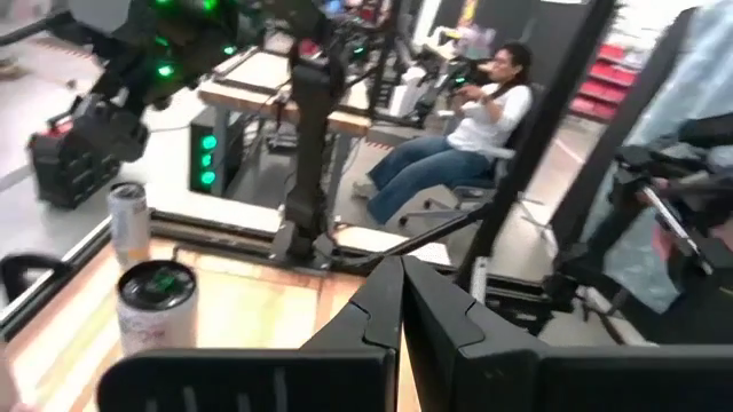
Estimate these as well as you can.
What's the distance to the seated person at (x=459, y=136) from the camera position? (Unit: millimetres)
2153 mm
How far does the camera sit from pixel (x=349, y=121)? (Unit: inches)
64.6 in
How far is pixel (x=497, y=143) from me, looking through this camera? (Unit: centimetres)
210.4 cm
